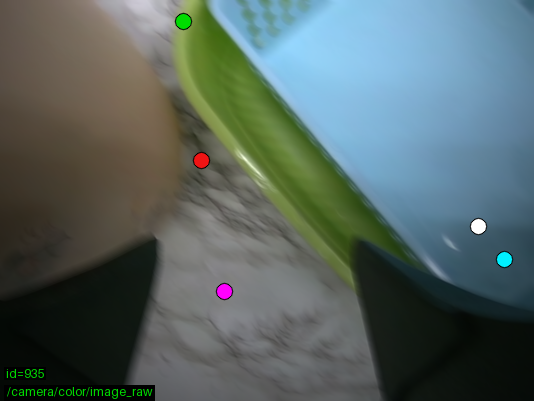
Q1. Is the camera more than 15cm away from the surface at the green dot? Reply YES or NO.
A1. YES

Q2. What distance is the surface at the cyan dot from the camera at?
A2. 27.0cm, roughly.

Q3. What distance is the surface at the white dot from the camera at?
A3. It's roughly 26.9cm from the lens.

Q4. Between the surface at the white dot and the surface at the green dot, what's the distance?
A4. It comes to 26.9cm.

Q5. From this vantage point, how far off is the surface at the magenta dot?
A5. 28.7cm or so.

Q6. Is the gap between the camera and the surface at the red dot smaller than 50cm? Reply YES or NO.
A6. YES

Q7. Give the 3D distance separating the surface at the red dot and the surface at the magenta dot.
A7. They're about 11.5cm apart.

